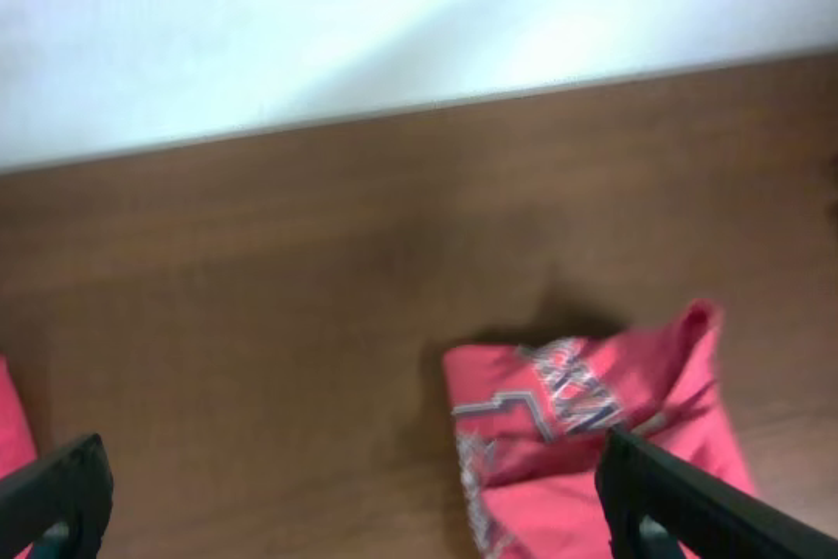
the cloth at [537, 398] forward offset from the fingertips along the gripper's pointing direction:
24.6 cm
lateral gap from the gripper to the cloth at [537, 398]:
14.1 cm right
